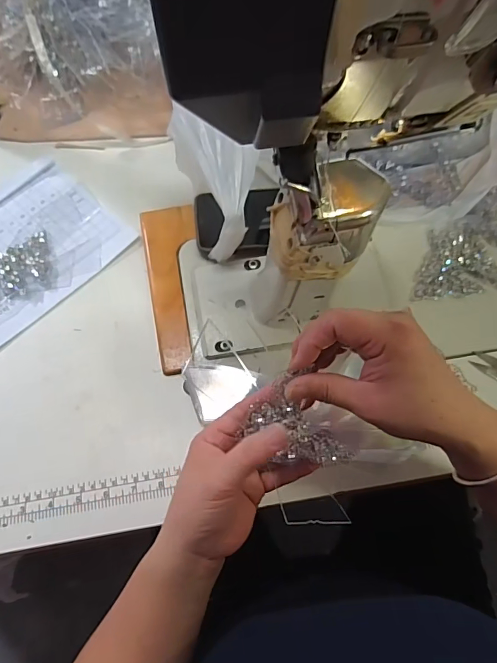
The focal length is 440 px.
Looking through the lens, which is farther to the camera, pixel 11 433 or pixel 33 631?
pixel 33 631

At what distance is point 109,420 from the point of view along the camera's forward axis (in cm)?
42.7

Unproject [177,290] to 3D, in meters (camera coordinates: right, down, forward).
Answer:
(-0.078, -0.040, 0.479)

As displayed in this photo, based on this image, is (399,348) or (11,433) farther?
(11,433)

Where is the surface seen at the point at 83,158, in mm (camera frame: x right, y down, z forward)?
(-212, -217, 591)

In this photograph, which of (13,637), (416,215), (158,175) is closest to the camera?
(416,215)

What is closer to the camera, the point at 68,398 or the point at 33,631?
the point at 68,398

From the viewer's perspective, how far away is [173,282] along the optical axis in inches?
18.99

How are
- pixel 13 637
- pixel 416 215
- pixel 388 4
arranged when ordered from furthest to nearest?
pixel 13 637 → pixel 416 215 → pixel 388 4

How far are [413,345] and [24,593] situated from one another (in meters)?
1.056

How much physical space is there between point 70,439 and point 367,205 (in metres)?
0.336

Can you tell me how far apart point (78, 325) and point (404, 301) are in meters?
0.351

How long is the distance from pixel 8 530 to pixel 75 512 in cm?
6.0

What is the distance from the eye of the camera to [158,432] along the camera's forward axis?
1.382ft

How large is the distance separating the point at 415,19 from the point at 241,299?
1.020ft

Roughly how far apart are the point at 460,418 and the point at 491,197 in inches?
13.48

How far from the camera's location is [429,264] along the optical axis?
0.482 metres

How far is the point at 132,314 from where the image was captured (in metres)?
0.476

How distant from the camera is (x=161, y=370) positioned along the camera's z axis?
0.448 m

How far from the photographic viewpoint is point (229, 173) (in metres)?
0.421

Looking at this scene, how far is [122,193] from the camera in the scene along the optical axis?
0.562 m

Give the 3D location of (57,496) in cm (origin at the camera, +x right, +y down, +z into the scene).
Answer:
(-17.8, 15.6, 39.1)

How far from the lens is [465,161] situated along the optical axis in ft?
1.692
